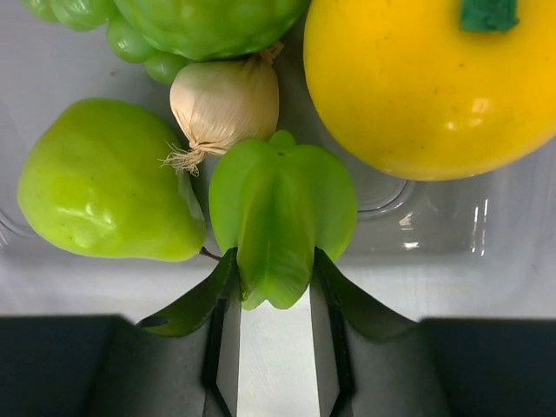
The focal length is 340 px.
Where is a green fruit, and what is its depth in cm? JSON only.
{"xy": [97, 195], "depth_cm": 13.8}
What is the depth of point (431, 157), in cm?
8.9
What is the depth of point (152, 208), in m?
0.151
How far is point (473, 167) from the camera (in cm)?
8.8
